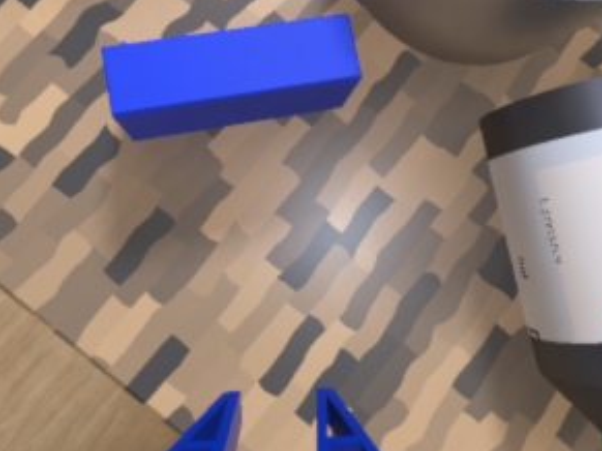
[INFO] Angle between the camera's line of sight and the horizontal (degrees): 83°
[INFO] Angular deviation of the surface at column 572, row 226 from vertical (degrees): 42°
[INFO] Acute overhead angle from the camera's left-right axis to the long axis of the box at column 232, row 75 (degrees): 11°
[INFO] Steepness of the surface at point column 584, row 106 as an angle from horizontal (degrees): 26°
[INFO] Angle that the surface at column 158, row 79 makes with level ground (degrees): 0°
